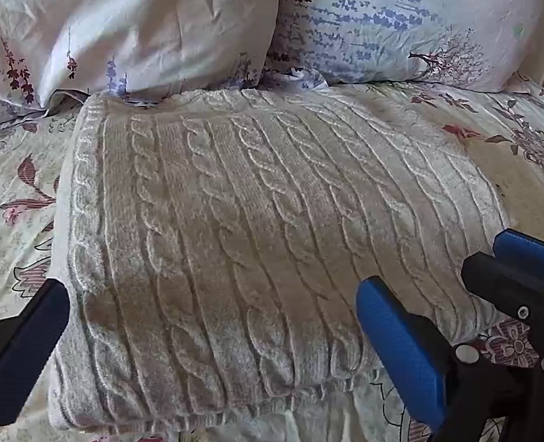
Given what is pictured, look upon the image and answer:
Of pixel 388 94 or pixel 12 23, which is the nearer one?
pixel 12 23

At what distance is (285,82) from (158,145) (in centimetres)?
19.6

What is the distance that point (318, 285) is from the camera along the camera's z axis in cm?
14.2

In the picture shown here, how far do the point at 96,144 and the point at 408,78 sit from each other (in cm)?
35.4

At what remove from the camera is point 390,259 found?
15.6 cm

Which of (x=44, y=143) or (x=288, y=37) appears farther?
(x=288, y=37)

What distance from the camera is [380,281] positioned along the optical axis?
112 millimetres

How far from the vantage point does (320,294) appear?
0.140 m

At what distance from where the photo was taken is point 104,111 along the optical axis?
0.202 metres

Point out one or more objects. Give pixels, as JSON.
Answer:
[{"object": "folded cream cable-knit sweater", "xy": [244, 246]}]

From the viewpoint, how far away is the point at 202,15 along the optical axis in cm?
23.4

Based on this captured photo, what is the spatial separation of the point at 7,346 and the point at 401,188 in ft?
0.595

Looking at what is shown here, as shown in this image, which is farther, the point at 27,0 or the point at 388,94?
the point at 388,94

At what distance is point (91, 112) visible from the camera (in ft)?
0.648

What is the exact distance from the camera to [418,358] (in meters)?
0.078

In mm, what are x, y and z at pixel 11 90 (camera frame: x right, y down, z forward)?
(-215, -107, 216)

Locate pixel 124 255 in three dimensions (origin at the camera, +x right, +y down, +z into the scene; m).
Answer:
(-0.055, 0.014, 0.124)
